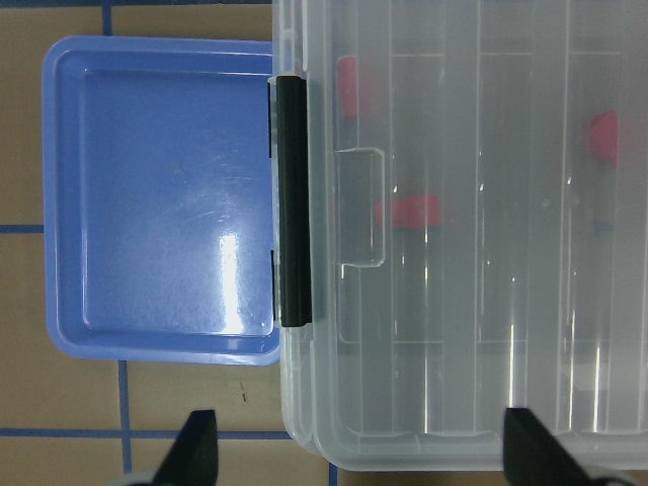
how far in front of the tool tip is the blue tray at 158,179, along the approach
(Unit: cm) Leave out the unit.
35.4

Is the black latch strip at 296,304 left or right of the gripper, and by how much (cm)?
3.4 left

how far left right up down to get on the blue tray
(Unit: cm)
19.3 left and 9.1 up

